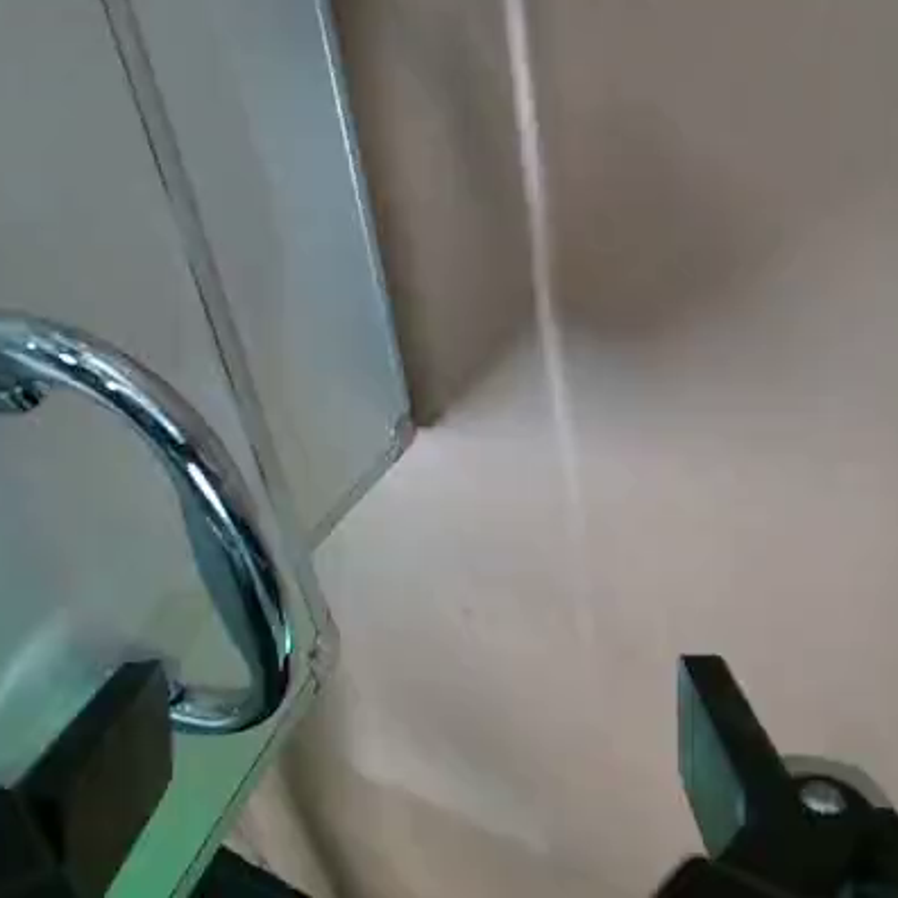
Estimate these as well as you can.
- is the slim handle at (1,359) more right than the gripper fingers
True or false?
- False.
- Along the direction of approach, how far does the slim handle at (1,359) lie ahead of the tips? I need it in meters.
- 0.052 meters.
